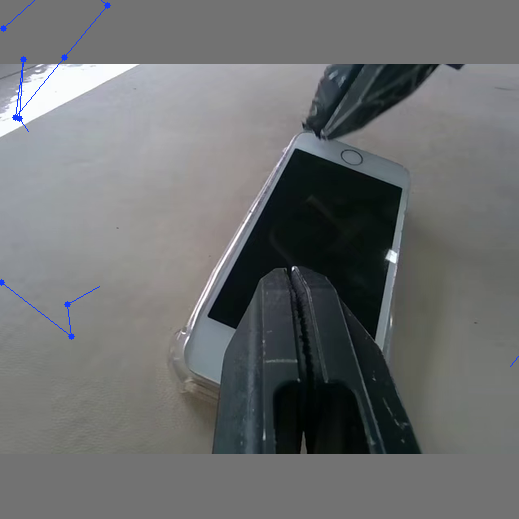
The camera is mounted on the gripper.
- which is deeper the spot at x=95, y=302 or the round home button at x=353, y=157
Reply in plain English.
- Measured from the camera, the farther of the spot at x=95, y=302 and the round home button at x=353, y=157 is the round home button at x=353, y=157.
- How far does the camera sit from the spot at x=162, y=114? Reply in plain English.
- By my estimate, the spot at x=162, y=114 is 176 mm from the camera.
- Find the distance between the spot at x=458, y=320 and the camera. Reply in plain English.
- The camera sees the spot at x=458, y=320 at a depth of 124 mm.
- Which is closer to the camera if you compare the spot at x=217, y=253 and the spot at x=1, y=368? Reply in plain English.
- The spot at x=217, y=253 and the spot at x=1, y=368 differ in depth, and the closer of them is the spot at x=1, y=368.
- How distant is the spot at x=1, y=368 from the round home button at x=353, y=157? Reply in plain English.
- The distance separating the round home button at x=353, y=157 and the spot at x=1, y=368 is roughly 159 mm.
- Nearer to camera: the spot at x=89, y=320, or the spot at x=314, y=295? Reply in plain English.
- Depth-wise, of the spot at x=89, y=320 and the spot at x=314, y=295, the nearer is the spot at x=314, y=295.
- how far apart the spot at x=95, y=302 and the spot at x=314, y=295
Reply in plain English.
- The actual distance between the spot at x=95, y=302 and the spot at x=314, y=295 is close to 74 mm.
